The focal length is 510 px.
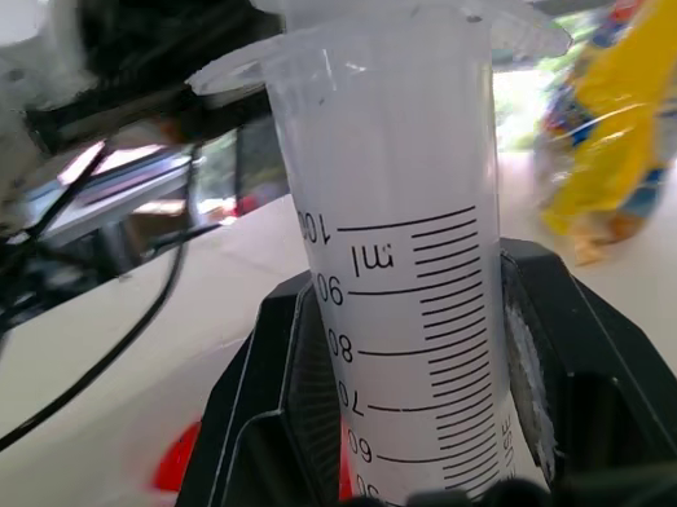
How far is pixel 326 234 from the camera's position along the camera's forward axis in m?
0.08

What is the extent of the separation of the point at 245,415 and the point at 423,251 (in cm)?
3.3

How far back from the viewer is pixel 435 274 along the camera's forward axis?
0.247 feet

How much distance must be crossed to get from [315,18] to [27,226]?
22.3cm

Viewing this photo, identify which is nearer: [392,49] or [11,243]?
[392,49]

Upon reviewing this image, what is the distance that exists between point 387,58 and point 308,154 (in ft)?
0.06

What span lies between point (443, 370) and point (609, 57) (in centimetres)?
36.6

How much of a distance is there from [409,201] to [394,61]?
0.02 meters

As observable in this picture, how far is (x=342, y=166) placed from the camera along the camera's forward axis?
7.4cm

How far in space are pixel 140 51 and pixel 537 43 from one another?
95 mm

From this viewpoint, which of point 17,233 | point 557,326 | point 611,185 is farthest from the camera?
point 611,185

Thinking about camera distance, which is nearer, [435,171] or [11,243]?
[435,171]

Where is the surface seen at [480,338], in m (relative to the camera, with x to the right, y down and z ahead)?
(0.023, 0.014, 0.081)

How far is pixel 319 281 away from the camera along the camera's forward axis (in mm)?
84

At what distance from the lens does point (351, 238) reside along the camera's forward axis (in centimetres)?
7.6

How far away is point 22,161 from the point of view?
0.21 meters

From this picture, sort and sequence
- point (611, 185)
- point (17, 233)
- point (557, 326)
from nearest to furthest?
point (557, 326) < point (17, 233) < point (611, 185)

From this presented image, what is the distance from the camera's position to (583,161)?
14.82 inches

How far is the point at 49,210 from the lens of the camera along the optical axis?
25.3 centimetres

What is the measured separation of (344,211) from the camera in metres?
0.08

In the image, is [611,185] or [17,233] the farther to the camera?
[611,185]

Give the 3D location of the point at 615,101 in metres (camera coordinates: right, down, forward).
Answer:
(0.199, -0.109, 0.357)

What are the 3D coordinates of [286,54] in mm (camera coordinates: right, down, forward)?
(-7, -29, 74)
